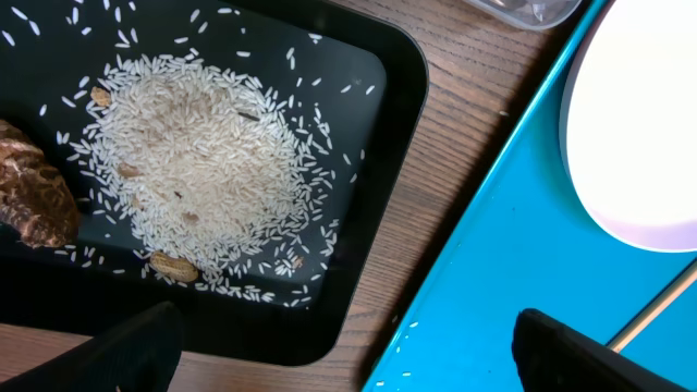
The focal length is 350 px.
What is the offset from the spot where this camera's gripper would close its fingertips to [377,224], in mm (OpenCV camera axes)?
(15, -20, 81)

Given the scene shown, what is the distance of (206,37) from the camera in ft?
0.559

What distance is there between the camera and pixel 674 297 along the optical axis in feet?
0.860

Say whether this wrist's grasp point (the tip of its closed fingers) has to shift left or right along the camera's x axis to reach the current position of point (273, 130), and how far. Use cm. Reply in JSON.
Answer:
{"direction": "left", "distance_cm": 3.9}

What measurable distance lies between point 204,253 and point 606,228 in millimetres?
247

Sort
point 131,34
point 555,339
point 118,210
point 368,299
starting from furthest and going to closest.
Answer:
1. point 368,299
2. point 118,210
3. point 131,34
4. point 555,339

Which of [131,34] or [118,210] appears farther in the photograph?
[118,210]

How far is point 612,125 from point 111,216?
0.960ft

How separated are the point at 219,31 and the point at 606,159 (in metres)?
0.230

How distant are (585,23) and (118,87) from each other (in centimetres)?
23.5

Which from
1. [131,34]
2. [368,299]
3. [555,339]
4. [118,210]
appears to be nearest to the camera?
[555,339]

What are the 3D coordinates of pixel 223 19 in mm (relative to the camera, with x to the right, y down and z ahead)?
(-60, -85, 169)

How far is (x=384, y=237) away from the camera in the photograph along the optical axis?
0.224 meters

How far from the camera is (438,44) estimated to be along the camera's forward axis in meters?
0.186

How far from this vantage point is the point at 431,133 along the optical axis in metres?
0.203

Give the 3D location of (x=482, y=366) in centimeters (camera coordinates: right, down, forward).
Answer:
(10.2, 13.0, 27.0)

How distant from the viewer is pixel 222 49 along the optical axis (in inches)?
6.81

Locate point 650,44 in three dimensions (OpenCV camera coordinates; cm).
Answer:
(16.3, -8.3, 19.0)

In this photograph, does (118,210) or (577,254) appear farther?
(577,254)

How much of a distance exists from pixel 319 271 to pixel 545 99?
0.547 feet

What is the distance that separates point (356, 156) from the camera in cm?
20.0

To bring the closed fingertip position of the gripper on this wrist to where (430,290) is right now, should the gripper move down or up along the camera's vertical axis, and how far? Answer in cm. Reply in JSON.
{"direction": "down", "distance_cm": 2.9}

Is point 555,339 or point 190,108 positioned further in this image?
point 190,108

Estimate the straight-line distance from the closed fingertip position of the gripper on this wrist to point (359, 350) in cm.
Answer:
17.8

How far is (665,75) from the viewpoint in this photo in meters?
0.198

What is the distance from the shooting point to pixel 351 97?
0.188 m

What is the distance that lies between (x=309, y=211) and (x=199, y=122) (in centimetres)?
7.6
